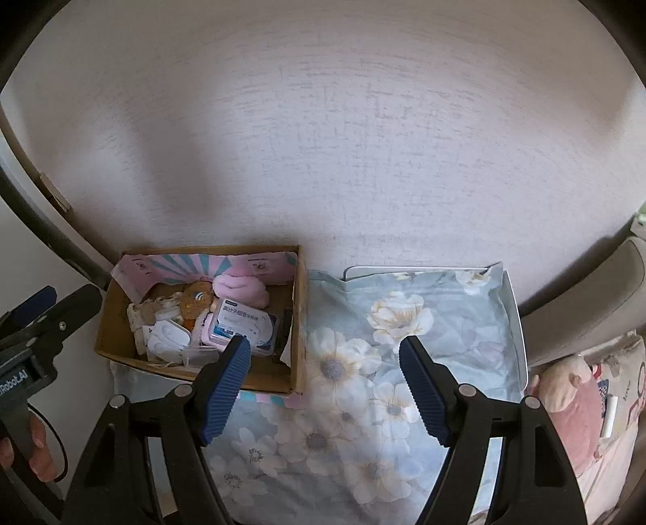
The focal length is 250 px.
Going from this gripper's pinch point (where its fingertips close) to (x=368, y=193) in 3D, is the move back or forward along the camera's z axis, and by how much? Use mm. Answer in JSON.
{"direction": "forward", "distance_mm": 97}

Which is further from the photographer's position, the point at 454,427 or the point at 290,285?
the point at 290,285

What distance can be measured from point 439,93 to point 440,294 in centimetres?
29.4

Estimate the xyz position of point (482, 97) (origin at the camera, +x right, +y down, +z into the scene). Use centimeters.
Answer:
(12.0, -13.2, 12.0)

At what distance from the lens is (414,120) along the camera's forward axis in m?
0.153

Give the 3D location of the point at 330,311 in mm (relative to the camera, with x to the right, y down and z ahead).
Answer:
(12, 55, 356)

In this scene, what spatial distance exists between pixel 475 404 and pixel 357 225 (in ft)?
0.748

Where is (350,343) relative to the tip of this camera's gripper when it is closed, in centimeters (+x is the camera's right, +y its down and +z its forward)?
(3.8, 5.9, 20.3)

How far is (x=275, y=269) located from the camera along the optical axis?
32.8cm

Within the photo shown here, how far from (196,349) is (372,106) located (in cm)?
35.0

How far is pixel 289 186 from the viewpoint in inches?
8.84

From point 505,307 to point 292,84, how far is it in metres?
0.403

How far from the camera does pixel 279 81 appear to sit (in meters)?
0.134

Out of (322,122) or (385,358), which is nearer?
(322,122)

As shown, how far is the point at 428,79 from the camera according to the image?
0.121m

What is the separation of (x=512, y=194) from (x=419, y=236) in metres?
0.124

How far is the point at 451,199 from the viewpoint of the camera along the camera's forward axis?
0.218 metres

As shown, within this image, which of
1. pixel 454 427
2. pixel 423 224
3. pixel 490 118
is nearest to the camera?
pixel 454 427

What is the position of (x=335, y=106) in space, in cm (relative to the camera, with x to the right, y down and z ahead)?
(0.9, -12.2, 15.1)

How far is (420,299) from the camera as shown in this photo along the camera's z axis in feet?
1.146

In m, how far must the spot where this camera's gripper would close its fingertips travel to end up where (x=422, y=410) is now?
0.063

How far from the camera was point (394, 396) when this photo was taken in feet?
0.957

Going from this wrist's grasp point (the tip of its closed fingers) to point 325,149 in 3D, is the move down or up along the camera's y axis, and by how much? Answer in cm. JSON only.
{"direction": "up", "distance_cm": 13.9}

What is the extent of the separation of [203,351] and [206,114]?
28.9 centimetres

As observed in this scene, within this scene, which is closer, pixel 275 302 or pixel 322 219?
pixel 322 219

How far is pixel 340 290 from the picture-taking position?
1.203ft

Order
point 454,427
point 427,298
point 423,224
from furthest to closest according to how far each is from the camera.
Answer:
point 427,298, point 423,224, point 454,427
